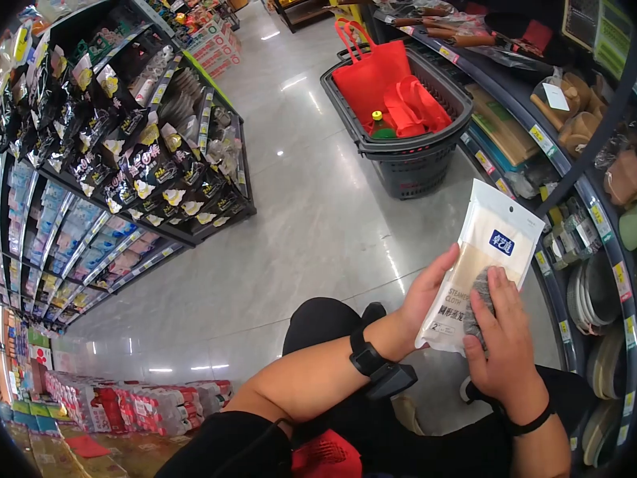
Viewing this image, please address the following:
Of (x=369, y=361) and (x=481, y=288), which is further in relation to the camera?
(x=369, y=361)

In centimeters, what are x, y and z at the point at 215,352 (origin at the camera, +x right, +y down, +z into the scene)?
(-52.7, 58.5, 107.3)

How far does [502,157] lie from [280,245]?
1030 millimetres

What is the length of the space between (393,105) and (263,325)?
98.9cm

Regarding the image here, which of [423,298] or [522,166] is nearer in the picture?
[423,298]

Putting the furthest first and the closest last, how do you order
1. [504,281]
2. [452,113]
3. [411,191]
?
1. [411,191]
2. [452,113]
3. [504,281]

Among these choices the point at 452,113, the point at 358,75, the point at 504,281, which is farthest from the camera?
the point at 358,75

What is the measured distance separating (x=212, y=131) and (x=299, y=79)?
79.4cm

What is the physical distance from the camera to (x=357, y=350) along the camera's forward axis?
0.293 m

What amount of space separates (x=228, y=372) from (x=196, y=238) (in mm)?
775

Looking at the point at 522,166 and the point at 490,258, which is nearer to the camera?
the point at 490,258

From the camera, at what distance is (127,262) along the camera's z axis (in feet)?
4.247

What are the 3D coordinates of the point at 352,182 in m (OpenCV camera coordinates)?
(0.156, -0.261, 1.099)

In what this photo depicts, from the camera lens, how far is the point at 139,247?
127.9 centimetres

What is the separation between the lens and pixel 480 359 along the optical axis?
8.74 inches

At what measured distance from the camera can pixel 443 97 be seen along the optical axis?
2.031ft

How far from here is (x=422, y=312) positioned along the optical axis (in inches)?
9.95

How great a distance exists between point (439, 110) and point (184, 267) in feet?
5.091

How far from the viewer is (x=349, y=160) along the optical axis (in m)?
1.141

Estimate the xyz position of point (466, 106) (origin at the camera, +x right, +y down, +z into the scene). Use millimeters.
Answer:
(423, -376, 528)

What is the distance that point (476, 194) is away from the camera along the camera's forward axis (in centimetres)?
24.7

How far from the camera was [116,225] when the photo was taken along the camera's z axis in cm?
95.0

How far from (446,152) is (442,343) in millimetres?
610
